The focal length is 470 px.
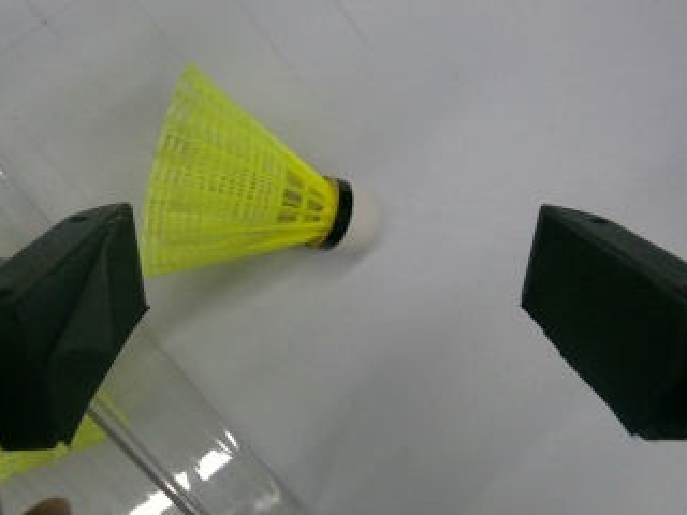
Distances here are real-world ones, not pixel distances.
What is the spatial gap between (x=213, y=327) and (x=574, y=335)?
12.4 centimetres

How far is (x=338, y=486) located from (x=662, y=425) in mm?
142

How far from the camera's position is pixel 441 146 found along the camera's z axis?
191 mm

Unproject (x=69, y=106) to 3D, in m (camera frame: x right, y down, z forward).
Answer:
(-0.095, -0.052, 0.154)

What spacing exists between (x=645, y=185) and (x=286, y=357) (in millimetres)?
177

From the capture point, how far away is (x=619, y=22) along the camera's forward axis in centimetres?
20.8

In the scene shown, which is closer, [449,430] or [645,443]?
[449,430]

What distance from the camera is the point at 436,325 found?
0.640 feet

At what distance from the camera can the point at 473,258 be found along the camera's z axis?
0.198 m

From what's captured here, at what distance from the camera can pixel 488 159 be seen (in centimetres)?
19.6

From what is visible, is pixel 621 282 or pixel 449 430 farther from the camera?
pixel 449 430

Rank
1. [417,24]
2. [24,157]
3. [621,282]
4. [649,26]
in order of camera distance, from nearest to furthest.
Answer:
[621,282] < [24,157] < [417,24] < [649,26]

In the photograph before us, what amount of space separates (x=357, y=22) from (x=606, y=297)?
0.471ft

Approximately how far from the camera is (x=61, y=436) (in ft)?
0.225

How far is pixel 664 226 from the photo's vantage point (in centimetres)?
22.1

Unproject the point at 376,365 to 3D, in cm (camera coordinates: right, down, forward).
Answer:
(1.3, 4.4, 18.9)

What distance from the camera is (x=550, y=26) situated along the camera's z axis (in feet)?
0.656

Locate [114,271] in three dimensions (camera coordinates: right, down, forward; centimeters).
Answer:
(-4.3, 0.3, 8.5)

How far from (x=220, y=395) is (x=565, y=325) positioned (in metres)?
0.128

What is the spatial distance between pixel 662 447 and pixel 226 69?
0.258m

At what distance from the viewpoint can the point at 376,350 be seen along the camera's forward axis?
0.619 ft

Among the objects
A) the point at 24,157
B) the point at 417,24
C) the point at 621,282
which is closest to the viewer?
the point at 621,282
